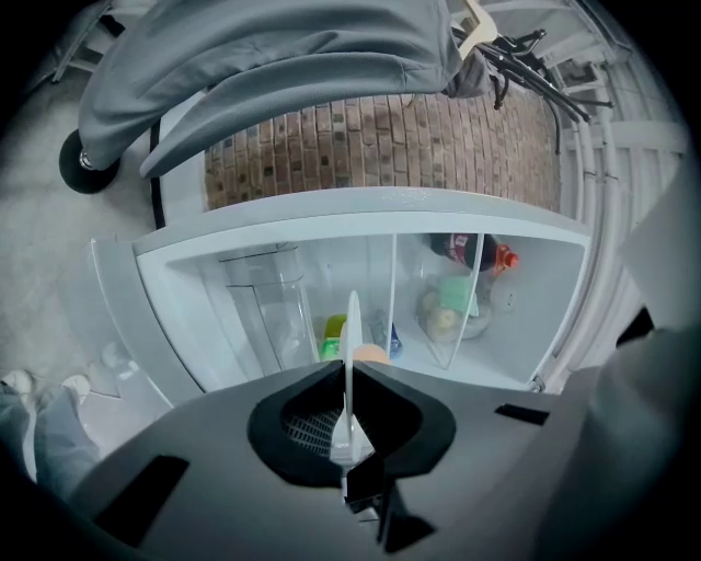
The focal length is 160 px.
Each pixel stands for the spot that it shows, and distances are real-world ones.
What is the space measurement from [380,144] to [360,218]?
0.65m

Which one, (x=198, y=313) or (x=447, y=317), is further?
(x=447, y=317)

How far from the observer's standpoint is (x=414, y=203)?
0.408 feet

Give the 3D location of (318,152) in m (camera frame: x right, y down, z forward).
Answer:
(-0.115, -0.488, 0.532)

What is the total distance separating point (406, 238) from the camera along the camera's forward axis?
1.821 feet

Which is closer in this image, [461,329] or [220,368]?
[220,368]

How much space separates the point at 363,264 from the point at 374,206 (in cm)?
46.2

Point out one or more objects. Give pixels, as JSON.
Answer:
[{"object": "egg", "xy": [372, 354]}, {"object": "plate", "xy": [352, 328]}]

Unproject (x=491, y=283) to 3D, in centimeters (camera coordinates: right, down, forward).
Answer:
(47.4, 0.8, 45.0)

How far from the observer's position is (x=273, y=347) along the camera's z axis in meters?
0.31

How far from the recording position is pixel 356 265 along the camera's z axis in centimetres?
58.6

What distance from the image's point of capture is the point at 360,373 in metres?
0.09

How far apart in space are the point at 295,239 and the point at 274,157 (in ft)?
2.11

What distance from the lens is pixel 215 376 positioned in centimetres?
20.1

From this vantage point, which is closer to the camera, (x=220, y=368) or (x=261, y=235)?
(x=261, y=235)

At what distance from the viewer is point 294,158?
532 millimetres

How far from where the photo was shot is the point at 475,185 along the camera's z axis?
600mm

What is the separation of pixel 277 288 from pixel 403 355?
1.442 ft
